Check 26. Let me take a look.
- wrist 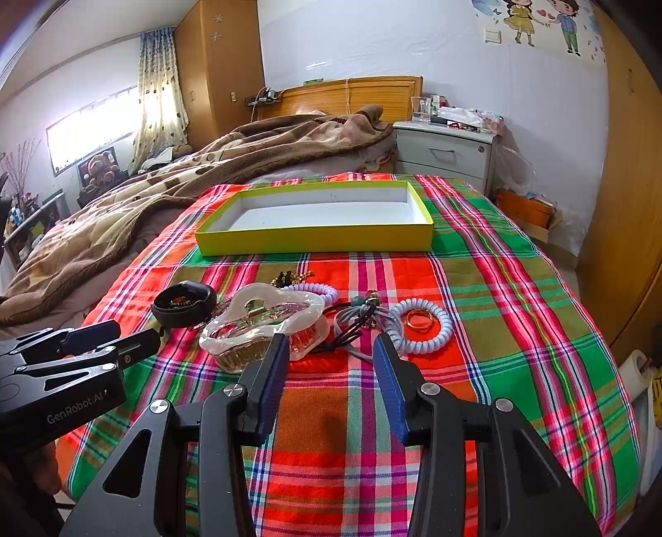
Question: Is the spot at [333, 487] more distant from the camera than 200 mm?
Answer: no

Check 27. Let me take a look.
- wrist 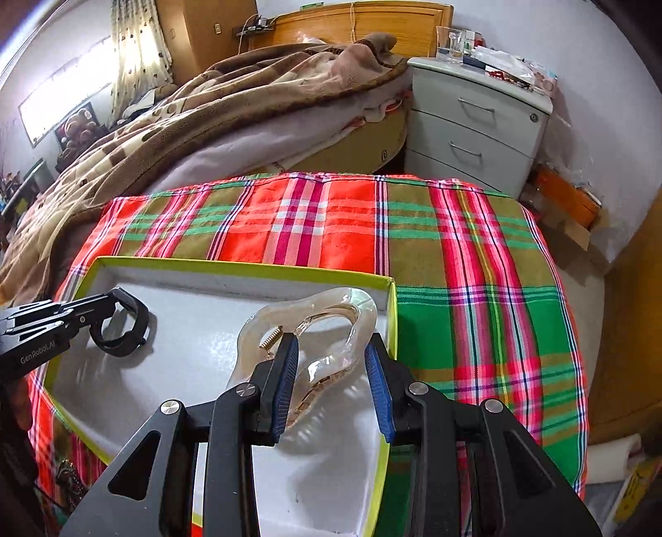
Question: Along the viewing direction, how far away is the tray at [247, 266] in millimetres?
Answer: 152

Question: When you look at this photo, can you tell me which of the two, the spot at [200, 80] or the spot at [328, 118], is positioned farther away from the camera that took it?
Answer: spot at [200, 80]

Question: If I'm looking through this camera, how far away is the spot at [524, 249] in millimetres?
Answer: 177

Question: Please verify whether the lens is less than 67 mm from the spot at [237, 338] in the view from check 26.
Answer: no

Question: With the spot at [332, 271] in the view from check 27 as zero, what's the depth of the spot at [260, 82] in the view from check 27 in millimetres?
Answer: 560

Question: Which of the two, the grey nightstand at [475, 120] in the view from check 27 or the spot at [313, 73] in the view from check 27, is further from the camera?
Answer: spot at [313, 73] in the view from check 27

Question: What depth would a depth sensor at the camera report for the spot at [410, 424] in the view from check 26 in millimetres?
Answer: 66

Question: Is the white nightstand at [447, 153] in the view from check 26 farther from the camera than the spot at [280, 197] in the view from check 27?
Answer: yes

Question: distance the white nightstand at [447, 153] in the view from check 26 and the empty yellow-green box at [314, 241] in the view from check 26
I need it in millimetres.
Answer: 828

